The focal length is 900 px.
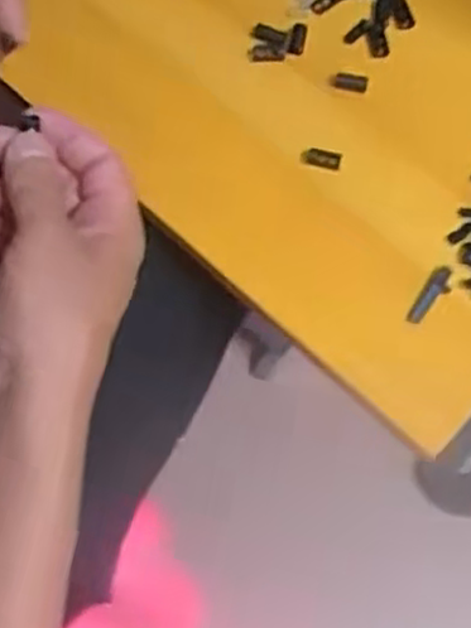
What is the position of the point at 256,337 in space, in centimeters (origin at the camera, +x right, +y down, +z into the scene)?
(2.1, 2.3, 91.8)

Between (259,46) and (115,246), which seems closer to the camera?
(115,246)

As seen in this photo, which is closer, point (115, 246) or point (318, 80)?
point (115, 246)

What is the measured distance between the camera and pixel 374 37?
529mm

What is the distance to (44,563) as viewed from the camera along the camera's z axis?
0.367 metres

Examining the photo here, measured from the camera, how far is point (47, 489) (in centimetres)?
36.8

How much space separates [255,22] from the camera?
529 mm

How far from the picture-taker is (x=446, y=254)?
48.5 centimetres

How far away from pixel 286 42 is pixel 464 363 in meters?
0.212

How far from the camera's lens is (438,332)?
468 millimetres

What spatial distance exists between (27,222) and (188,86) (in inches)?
7.28

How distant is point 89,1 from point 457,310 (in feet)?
0.953

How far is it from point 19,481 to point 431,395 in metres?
0.209

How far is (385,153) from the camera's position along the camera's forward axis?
506 millimetres

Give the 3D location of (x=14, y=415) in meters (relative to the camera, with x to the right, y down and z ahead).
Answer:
(-0.091, 0.042, 0.367)

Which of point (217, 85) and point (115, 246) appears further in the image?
point (217, 85)

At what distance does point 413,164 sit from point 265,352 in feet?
1.437

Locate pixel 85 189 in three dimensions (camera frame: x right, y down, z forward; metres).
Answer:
(-0.070, -0.058, 0.413)

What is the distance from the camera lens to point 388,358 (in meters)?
0.468

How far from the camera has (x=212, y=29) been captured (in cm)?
53.2

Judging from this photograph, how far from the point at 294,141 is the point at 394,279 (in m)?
0.098
